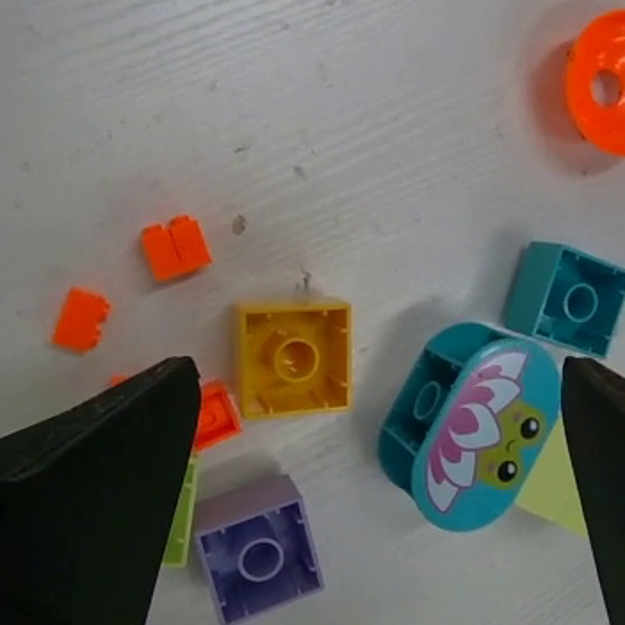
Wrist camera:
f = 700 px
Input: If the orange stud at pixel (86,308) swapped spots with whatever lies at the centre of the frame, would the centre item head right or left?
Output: Left
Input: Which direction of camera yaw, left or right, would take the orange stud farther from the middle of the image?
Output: Right
